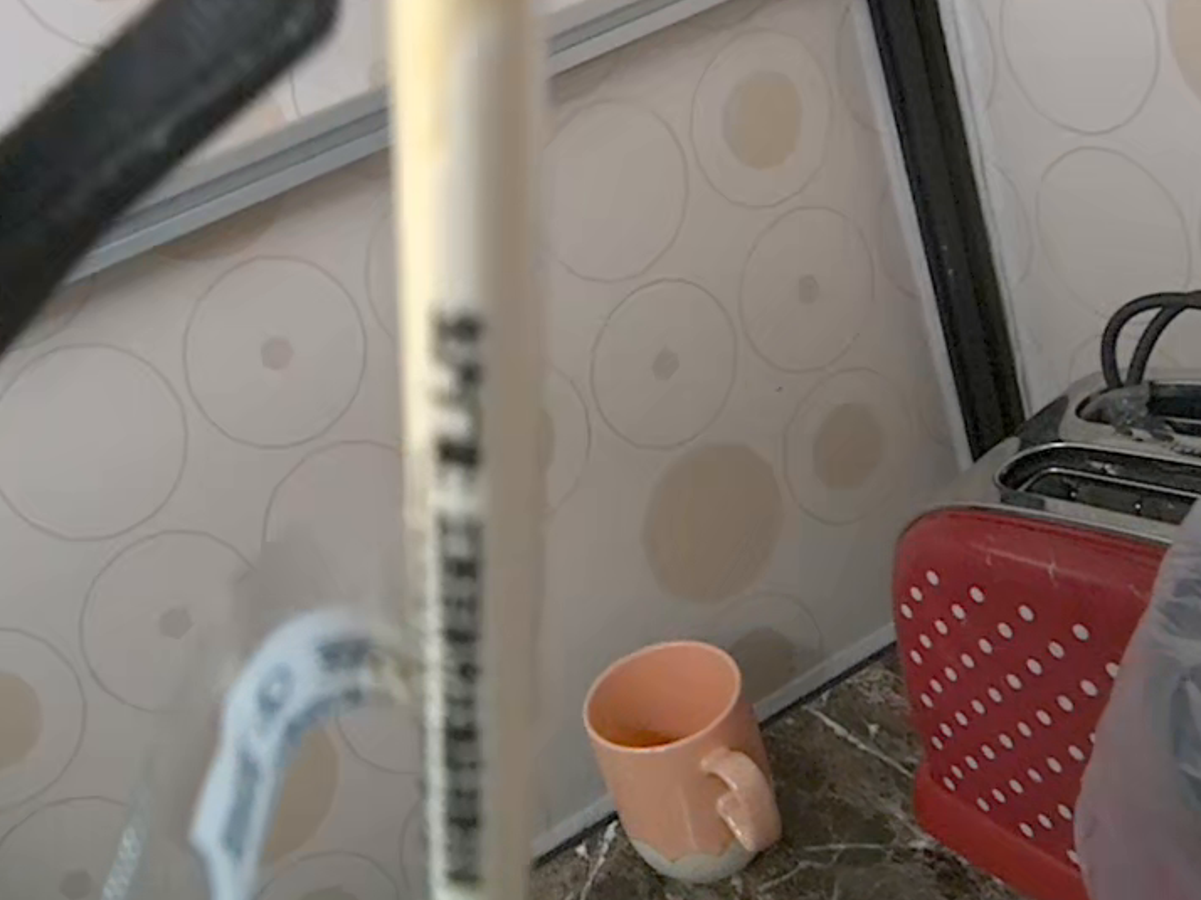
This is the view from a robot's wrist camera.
Wider than 5.4 cm? I mean the orange cup at x=671, y=804. Yep.
Say the depth of the orange cup at x=671, y=804. Depth: 59.9 cm.
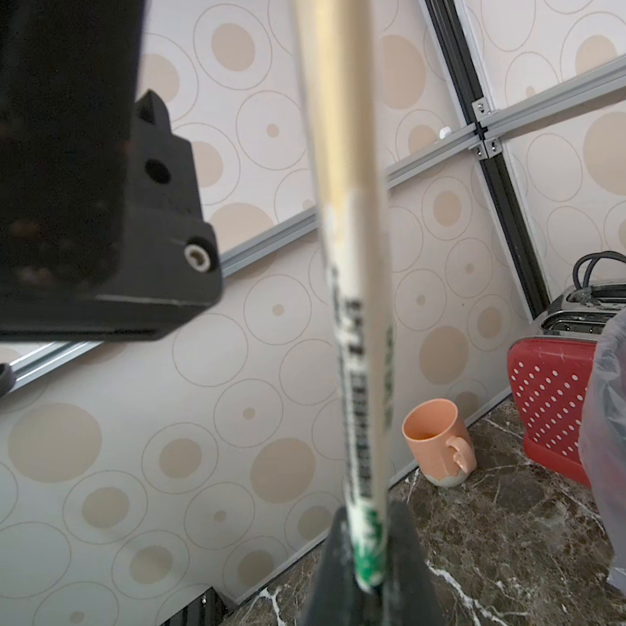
Say the depth of the orange cup at x=448, y=435. Depth: 56.8 cm.
